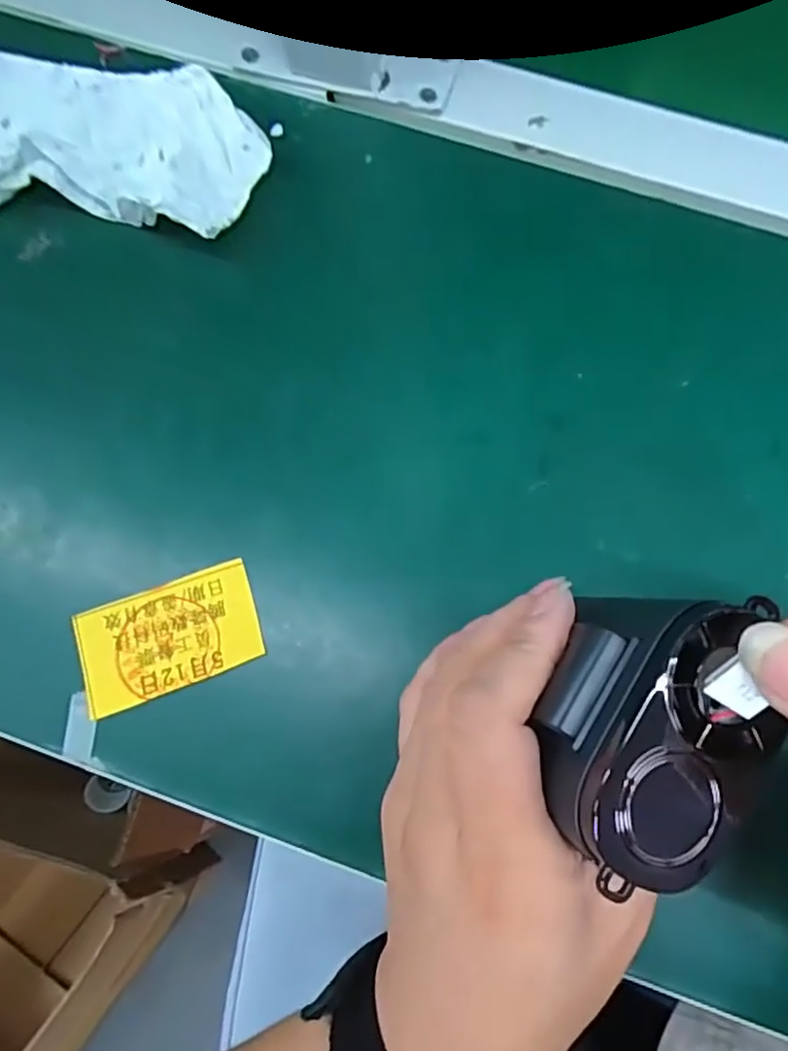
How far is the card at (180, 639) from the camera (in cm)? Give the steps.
Edge pixels: (81, 670), (256, 607)
Real size ≈ 6.8 cm
Size in the image = sqrt((256 - 81)^2 + (670 - 607)^2) = 186 px
Focal length ≈ 640 px
Distance = focal length * real size / size in the image = 640 * 6.8 / 186 = 23.4 cm
